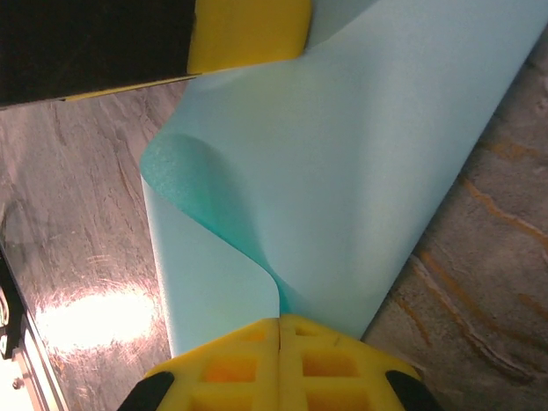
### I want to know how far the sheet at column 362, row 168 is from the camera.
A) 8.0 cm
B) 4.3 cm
A

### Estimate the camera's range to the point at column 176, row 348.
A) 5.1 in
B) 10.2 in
A

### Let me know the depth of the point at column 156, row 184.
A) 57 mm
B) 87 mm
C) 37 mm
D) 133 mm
D

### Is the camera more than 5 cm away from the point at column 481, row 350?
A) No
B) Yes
B

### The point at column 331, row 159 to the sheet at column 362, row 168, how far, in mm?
9 mm.

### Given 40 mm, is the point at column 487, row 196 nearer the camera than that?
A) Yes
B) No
B

